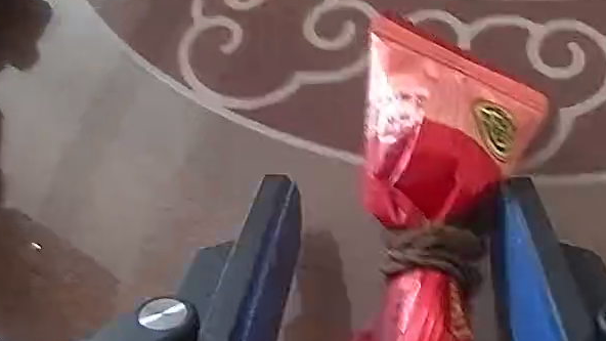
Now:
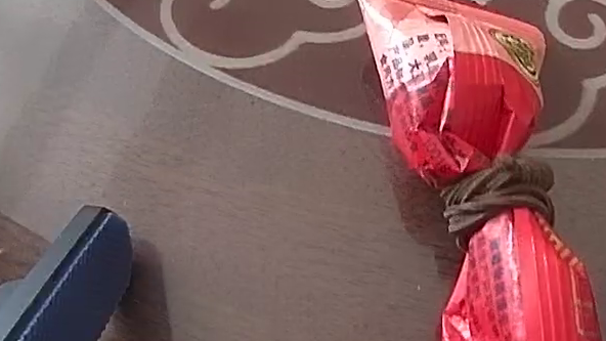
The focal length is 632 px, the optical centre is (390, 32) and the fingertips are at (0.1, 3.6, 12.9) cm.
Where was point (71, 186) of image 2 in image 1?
[107, 218]
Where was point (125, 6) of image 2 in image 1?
[147, 53]
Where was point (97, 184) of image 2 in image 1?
[131, 216]
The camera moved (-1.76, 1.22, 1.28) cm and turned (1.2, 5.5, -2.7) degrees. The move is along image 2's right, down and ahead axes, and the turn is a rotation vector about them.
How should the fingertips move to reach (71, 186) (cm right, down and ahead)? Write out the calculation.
Match in image 1: (107, 218)
Lens distortion: significant, but it mostly cancels in the depth
Corrected for the turn = (107, 218) rotated by (-1.2, -5.5, 2.7) degrees = (19, 227)
Disparity in x = 19 − 71 = -52 px
Pixels from centre = 19 − 390 = -371 px
Depth = (focal length × move right − pixels from centre × move ahead) ÷ disparity = (632 × (-1.76) − (-371) × 1.28) ÷ (-52) = (-1112.32 − (-474.88)) ÷ (-52) = -637.44 ÷ (-52) = 12.3 cm
Right of the camera ≈ -7.1 cm
Down from the camera ≈ 3.4 cm
From the fingertips = (right, down, depth) − fingertips = (-7.1, 3.4, 12.3) − (0.1, 3.6, 12.9) = (-7.2, -0.2, -0.6) cm
If I closed now, would that point be between the fingertips? no
